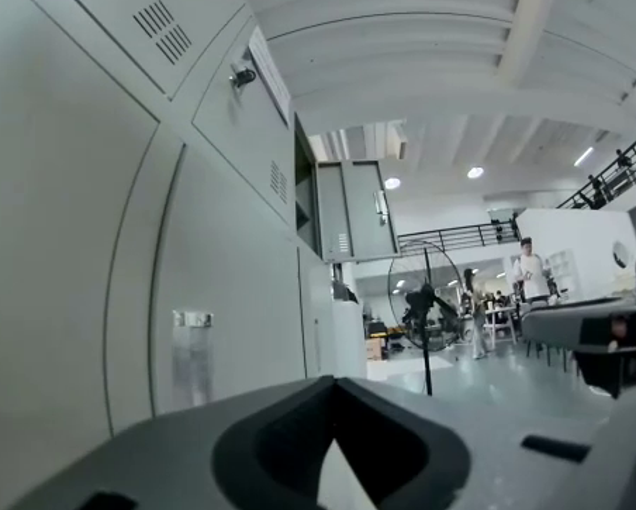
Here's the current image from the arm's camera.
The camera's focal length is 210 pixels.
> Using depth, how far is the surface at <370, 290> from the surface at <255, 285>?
4871 mm
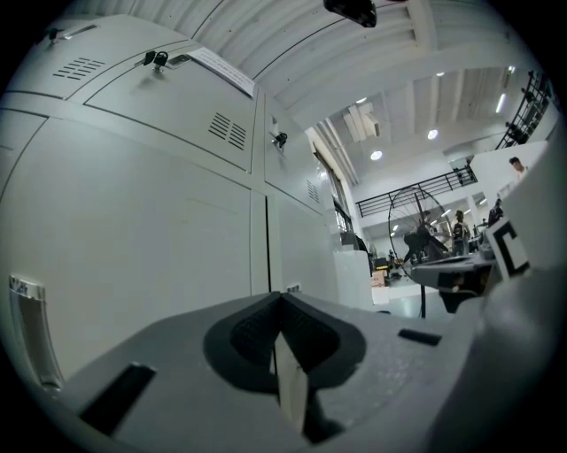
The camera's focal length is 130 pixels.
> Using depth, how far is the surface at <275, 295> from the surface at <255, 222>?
112 mm
